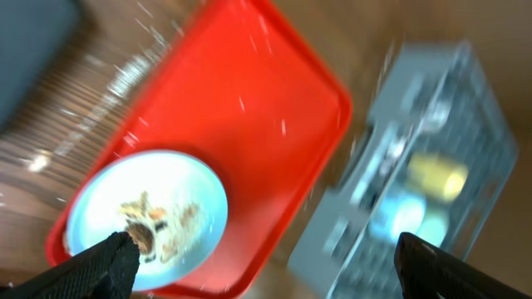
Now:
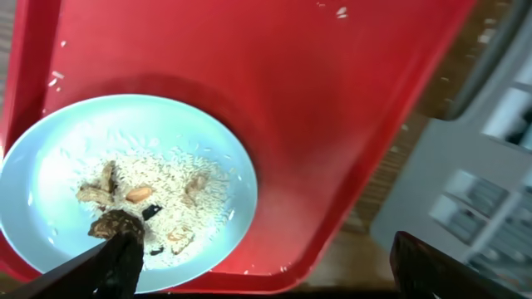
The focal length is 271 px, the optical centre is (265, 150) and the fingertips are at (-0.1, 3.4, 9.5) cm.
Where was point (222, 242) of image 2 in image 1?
[192, 259]
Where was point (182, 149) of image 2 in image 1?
[188, 190]
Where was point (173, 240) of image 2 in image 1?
[165, 251]
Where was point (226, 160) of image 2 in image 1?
[211, 200]
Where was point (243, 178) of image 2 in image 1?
[219, 213]
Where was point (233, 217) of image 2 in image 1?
[205, 241]
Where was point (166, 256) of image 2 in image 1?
[156, 263]
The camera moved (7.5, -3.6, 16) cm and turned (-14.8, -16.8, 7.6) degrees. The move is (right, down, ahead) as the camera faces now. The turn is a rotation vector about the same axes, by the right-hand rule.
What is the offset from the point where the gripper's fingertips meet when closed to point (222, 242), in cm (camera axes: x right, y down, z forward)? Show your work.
Same point in image 1: (192, 259)
Lens distortion: small
Without the rotation = (192, 259) rotated by (14.8, 16.8, -7.6) degrees = (285, 185)
Shift in x = 285 − 222 = 63 px
Pixels from centre = 285 − 265 = 20 px
Depth = (focal length × move right − pixels from centre × move ahead) / shift = (271 × 7.5 − 20 × 16) / 63 = (2032.5 − 320) / 63 = 1712.5 / 63 = 27.2 cm
Right of the camera = (x − centre x) × depth / focal length = (222 − 265) × 27.2 / 271 = -4.3 cm
Down from the camera = (y − centre y) × depth / focal length = (242 − 150) × 27.2 / 271 = 9.2 cm
Offset = (right, down, depth) − fingertips = (-4.3, 9.2, 27.2) − (-0.1, 3.4, 9.5) = (-4.2, 5.8, 17.7) cm
Is that point where the fingertips would close? no
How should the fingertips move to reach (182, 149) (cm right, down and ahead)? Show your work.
Same point in image 1: (188, 190)
Lens distortion: small
Without the rotation = (188, 190) rotated by (14.8, 16.8, -7.6) degrees = (271, 123)
Shift in x = 271 − 182 = 89 px
Pixels from centre = 271 − 265 = 6 px
Depth = (focal length × move right − pixels from centre × move ahead) / shift = (271 × 7.5 − 6 × 16) / 89 = (2032.5 − 96) / 89 = 1936.5 / 89 = 21.8 cm
Right of the camera = (x − centre x) × depth / focal length = (182 − 265) × 21.8 / 271 = -6.7 cm
Down from the camera = (y − centre y) × depth / focal length = (149 − 150) × 21.8 / 271 = -0.1 cm
Offset = (right, down, depth) − fingertips = (-6.7, -0.1, 21.8) − (-0.1, 3.4, 9.5) = (-6.6, -3.5, 12.3) cm
Is that point where the fingertips would close? no
